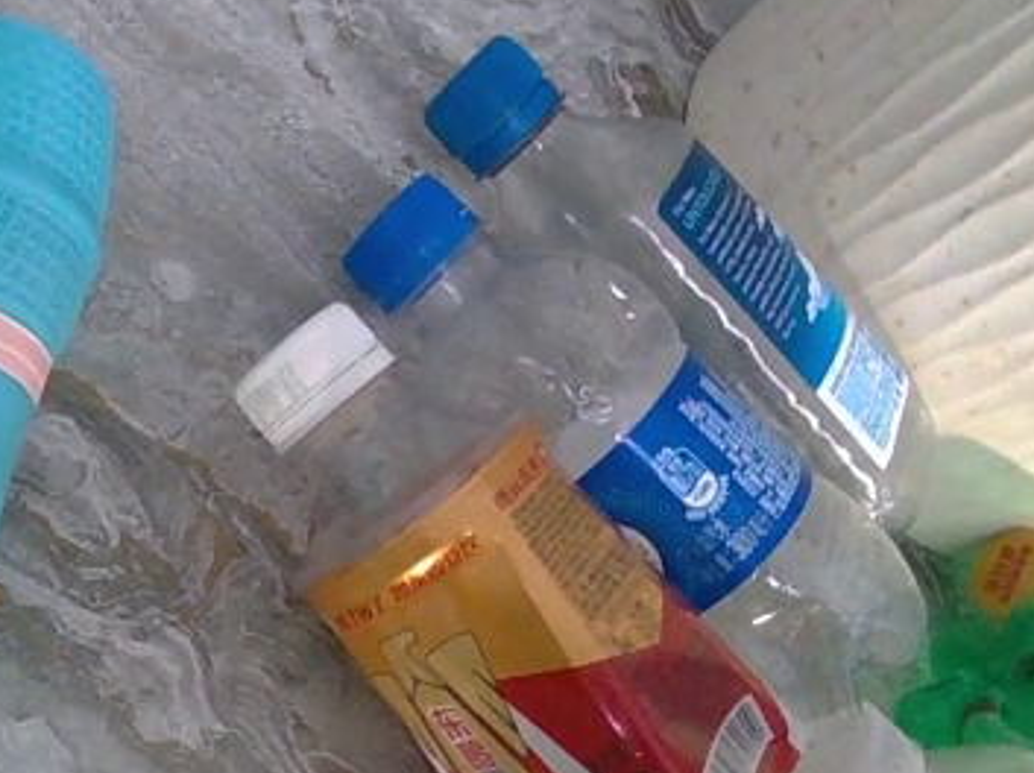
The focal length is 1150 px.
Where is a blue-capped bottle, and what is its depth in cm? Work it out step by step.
Location: (768, 308)
Edges: (461, 68), (933, 444)
Apparent size = sqrt((933 - 461)^2 + (444 - 68)^2) = 603 px
Real size ≈ 16.0 cm
Distance = focal length * real size / apparent size = 1150 * 16.0 / 603 = 30.5 cm
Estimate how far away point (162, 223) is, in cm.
26.2
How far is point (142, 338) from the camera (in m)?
0.250
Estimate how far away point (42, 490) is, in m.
0.227
